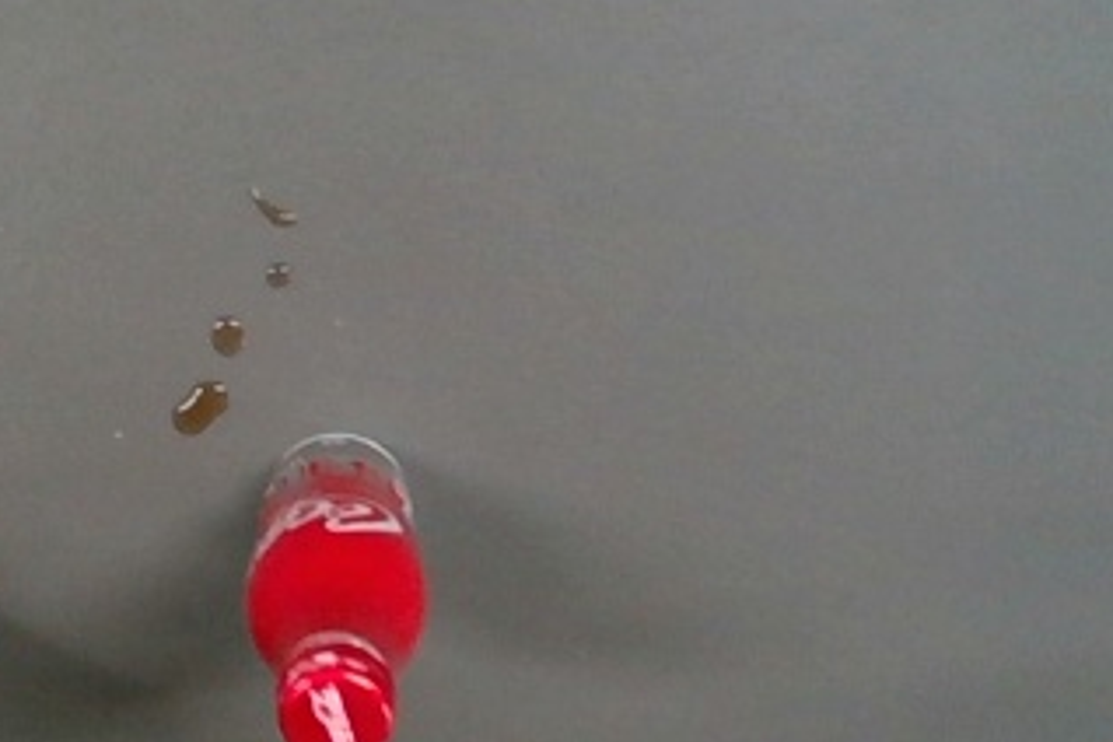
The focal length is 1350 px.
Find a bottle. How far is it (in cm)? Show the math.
Pixel: (334, 593)
Endpoints: (246, 602), (425, 602)
Size in pixels = 425 - 246 = 179 px
Physical size ≈ 5.0 cm
Distance = focal length · physical size / size in pixels = 1350 · 5.0 / 179 = 37.7 cm
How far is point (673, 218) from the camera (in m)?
0.471
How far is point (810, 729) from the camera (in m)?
0.532
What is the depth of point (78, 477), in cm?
48.6
